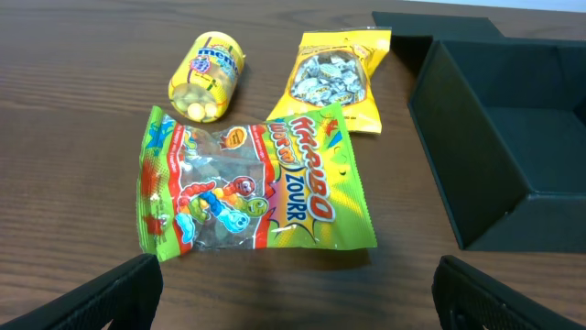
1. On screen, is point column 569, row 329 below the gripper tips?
Yes.
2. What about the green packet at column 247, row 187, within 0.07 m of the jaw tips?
no
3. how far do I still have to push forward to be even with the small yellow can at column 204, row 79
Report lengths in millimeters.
Around 204 mm to go.
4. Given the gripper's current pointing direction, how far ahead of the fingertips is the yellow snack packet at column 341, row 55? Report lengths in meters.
The yellow snack packet at column 341, row 55 is 0.282 m ahead.
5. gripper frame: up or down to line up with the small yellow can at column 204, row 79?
Move up.
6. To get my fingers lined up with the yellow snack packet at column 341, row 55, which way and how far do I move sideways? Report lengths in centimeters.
Maybe 5.1 cm right.
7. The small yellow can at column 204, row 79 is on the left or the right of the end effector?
Left, as far as I can tell.
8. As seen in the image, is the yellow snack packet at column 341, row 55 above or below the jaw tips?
The yellow snack packet at column 341, row 55 appears above the jaw tips in the image.
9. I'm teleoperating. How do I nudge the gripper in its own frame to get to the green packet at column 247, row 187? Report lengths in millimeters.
Go 37 mm left, 45 mm down and 129 mm forward.
